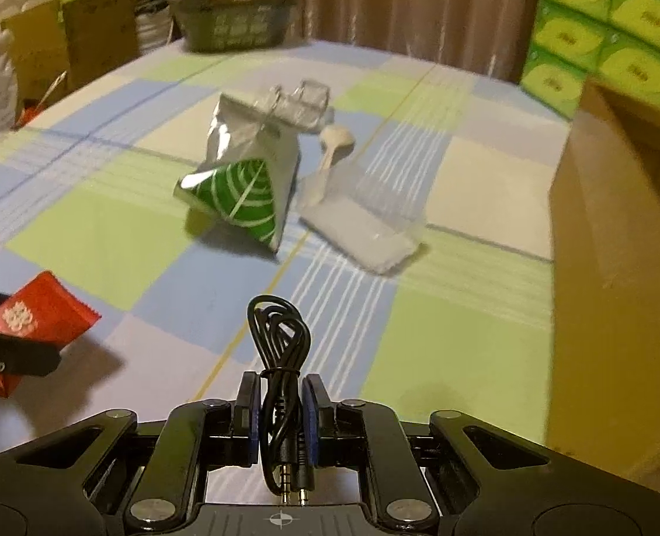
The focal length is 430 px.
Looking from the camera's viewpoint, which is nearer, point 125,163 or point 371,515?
point 371,515

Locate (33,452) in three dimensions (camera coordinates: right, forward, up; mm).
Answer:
(-54, 62, -34)

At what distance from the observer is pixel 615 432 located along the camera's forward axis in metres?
0.130

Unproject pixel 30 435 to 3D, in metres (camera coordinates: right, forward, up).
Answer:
(-0.154, 0.177, -0.088)

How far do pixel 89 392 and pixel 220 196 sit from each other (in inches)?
5.99

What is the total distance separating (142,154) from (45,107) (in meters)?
0.853

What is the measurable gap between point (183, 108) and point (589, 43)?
548 millimetres

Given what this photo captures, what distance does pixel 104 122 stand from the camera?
435mm

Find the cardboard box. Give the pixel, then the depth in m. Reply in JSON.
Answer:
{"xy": [632, 296], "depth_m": 0.153}

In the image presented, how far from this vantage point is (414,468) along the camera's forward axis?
0.069 meters

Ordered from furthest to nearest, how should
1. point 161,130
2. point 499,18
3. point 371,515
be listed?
point 499,18, point 161,130, point 371,515

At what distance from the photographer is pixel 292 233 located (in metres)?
0.313

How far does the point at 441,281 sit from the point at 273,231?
120 millimetres

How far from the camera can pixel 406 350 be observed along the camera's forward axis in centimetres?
24.6

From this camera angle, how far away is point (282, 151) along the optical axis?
1.111 ft

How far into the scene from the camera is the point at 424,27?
131.3 cm

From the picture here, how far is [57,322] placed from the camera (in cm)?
18.3

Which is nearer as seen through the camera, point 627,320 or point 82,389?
point 627,320

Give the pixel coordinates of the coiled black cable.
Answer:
[280,343]
